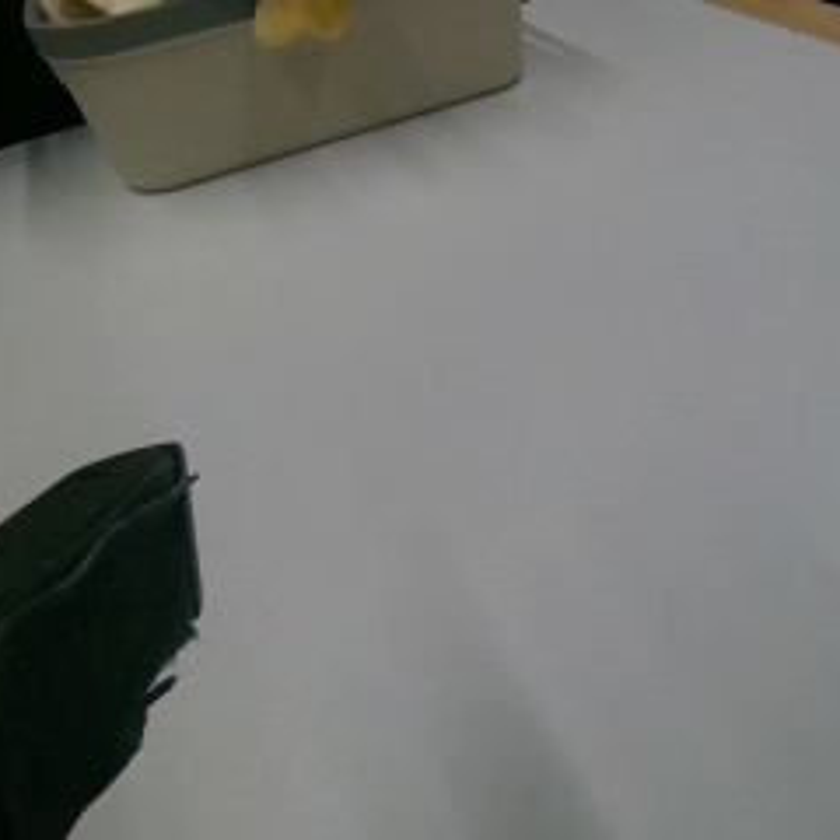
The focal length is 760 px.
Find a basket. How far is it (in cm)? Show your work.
Position in the image: (278, 96)
Endpoints: (75, 96), (481, 96)
Span in pixels = 481 - 75 = 406 px
Physical span ≈ 21.6 cm
Depth = focal length · physical span / span in pixels = 760 · 21.6 / 406 = 40.4 cm
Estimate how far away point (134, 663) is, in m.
0.069
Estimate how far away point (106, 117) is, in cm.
38.1
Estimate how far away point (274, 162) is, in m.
0.421
